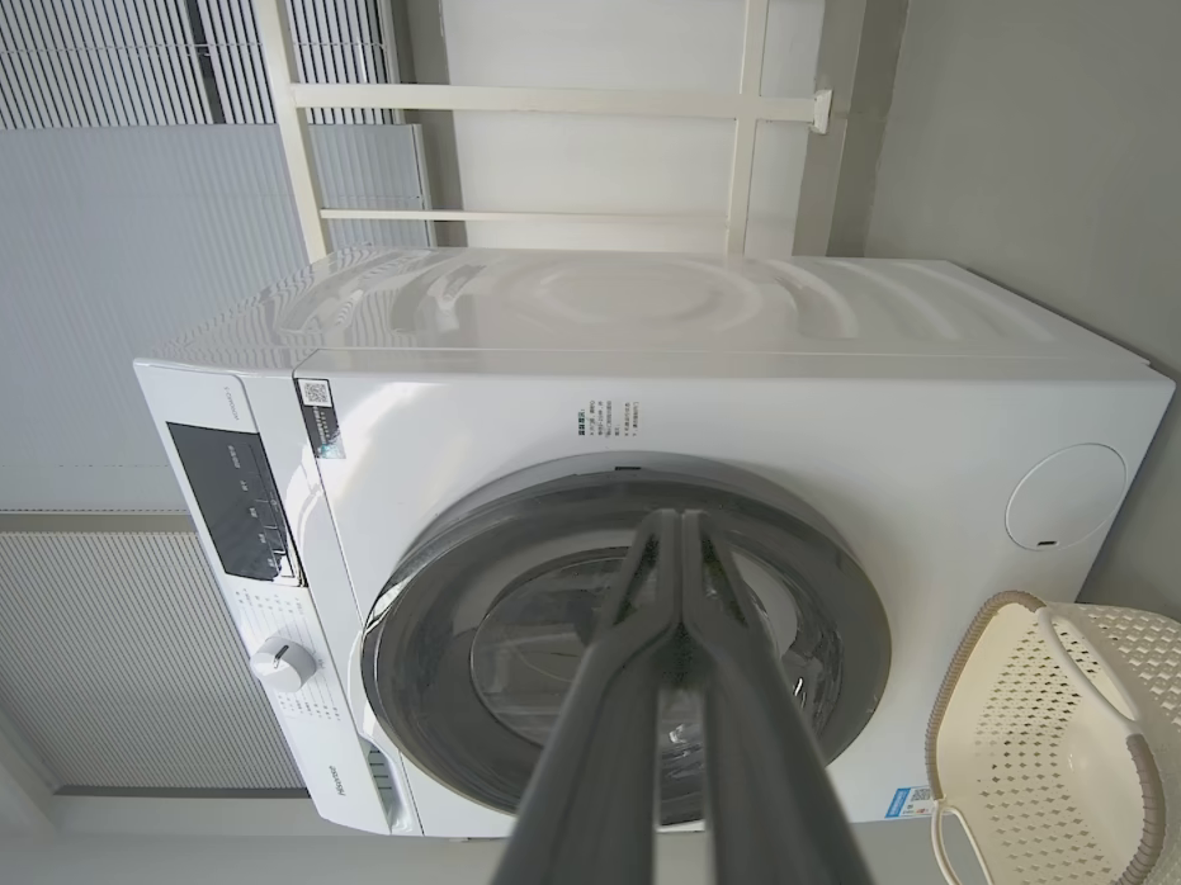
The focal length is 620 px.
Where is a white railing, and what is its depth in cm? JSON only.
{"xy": [743, 107], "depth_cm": 102.1}
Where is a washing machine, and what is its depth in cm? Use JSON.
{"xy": [439, 413], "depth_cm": 43.5}
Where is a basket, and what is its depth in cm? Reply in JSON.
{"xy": [1099, 753], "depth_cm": 56.2}
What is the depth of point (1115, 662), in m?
0.41
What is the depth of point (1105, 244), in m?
0.55
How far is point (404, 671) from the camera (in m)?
0.50
